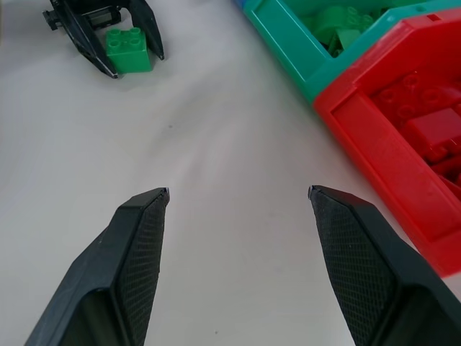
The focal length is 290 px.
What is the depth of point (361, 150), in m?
0.166
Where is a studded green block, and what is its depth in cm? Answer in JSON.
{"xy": [125, 46], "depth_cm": 22.6}
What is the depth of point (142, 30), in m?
0.239
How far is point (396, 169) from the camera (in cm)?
15.2
